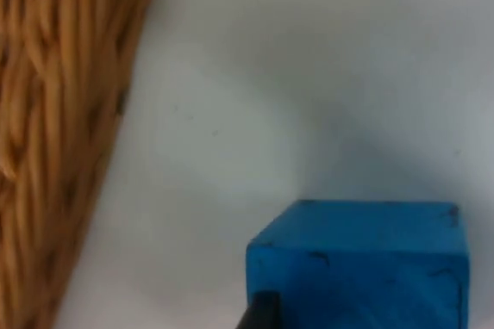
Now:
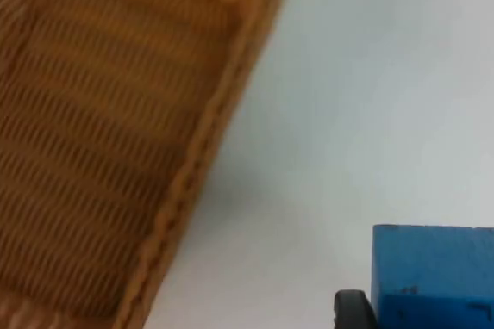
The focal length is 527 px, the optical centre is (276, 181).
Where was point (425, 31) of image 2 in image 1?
out of view
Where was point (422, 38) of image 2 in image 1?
out of view
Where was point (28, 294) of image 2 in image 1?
out of view
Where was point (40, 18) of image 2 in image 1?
out of view
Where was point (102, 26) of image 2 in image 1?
out of view
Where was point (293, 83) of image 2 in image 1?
[241, 61]
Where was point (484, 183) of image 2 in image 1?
out of view
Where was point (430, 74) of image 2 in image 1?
out of view
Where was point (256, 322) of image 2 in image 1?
out of view
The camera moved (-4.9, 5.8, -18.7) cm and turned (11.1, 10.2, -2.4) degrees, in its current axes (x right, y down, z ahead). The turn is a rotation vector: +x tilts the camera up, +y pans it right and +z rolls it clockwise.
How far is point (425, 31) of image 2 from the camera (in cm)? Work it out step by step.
Same point in image 1: out of view, so can't triangulate
Depth ~ 33.8 cm
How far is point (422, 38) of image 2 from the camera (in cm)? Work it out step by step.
Same point in image 1: out of view, so can't triangulate
Depth ~ 33.8 cm
